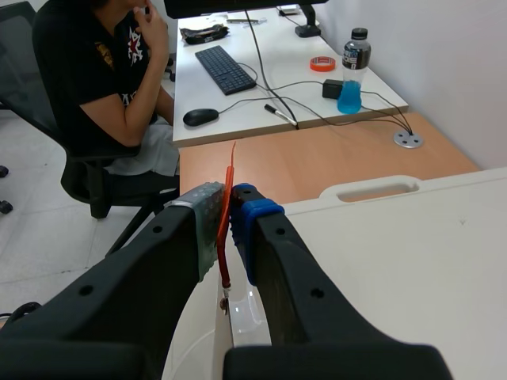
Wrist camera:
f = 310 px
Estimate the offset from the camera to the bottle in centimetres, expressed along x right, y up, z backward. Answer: (25.2, 35.3, -77.3)
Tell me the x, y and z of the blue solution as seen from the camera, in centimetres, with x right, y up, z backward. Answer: (26.3, 25.1, -88.6)
